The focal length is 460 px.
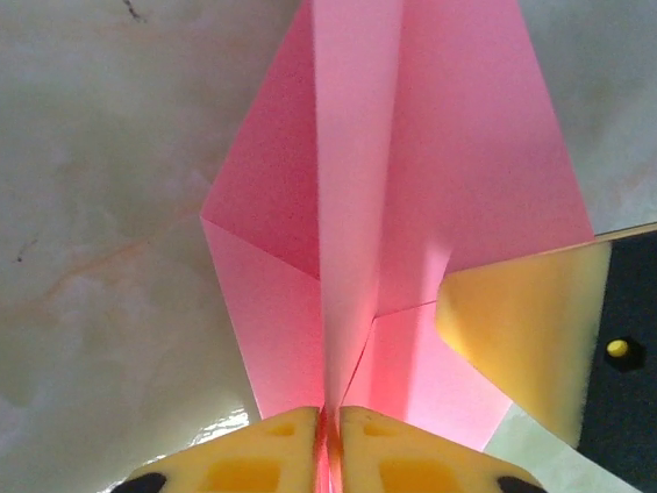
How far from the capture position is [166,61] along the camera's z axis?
96 millimetres

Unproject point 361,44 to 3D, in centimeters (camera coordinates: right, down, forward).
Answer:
(0.8, -5.0, 11.3)

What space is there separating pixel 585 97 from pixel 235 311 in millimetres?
138

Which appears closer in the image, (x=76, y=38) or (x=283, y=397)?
(x=76, y=38)

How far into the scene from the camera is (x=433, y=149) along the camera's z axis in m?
0.13

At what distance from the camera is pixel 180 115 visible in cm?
9.8

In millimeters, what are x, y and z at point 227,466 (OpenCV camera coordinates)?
(-16, 34, 69)

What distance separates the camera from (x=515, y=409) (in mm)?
153

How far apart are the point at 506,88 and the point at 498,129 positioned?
0.01m

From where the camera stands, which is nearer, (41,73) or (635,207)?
(41,73)

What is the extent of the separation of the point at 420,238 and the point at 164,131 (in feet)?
0.24

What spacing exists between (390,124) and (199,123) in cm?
5.0

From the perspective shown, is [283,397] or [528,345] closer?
[528,345]

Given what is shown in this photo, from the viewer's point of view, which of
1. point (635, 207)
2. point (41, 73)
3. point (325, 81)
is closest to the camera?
point (41, 73)

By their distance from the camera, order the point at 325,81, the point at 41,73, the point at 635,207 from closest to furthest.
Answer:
the point at 41,73, the point at 325,81, the point at 635,207

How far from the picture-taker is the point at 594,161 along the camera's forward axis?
0.16 metres

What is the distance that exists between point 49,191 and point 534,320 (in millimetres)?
97

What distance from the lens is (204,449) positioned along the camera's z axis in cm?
7.1

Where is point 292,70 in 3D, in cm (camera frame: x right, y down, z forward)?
(-0.8, -4.1, 10.8)

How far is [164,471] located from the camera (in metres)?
0.07

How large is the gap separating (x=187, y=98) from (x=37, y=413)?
2.83 inches

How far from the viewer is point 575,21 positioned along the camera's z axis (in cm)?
15.2

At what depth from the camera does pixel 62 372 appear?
0.09 meters
